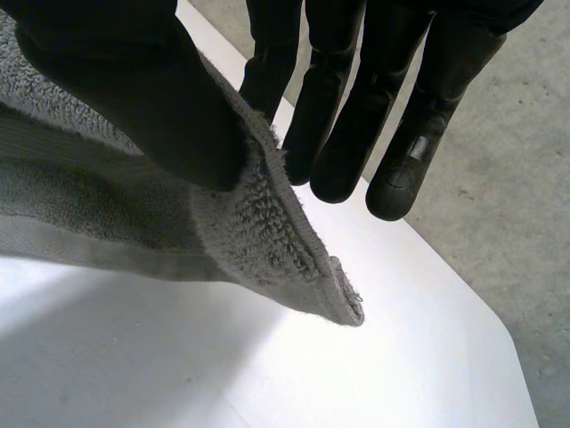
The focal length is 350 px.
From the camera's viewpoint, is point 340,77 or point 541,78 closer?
point 340,77

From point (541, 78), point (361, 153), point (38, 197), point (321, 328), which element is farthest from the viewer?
point (541, 78)

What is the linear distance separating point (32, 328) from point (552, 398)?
825mm

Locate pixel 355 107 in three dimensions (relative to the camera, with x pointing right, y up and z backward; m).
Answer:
(0.027, 0.037, -0.126)

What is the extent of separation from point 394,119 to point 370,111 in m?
0.544

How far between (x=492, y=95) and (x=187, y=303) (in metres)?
0.578

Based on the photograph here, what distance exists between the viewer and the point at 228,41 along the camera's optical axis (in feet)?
2.356

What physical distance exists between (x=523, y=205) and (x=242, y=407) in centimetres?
58.6

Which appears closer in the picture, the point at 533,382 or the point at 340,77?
the point at 340,77

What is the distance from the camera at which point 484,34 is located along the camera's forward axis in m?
0.092

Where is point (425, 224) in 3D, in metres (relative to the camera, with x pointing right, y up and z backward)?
(0.267, -0.024, -0.651)

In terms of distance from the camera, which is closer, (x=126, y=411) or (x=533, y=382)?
(x=126, y=411)

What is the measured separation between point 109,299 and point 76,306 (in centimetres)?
1.6

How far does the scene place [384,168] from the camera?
117 mm

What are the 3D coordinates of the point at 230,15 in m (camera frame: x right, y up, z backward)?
(-0.104, 0.395, -0.705)

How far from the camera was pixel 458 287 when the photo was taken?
0.591 m

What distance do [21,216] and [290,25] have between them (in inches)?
6.19

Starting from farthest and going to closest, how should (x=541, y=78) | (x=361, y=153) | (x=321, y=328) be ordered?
(x=541, y=78) > (x=321, y=328) > (x=361, y=153)

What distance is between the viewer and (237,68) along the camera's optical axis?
0.627 metres

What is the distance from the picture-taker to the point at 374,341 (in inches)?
12.33

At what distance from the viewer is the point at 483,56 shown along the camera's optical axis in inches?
3.87

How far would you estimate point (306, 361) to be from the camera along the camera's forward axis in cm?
24.4

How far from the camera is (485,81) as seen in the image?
557 millimetres
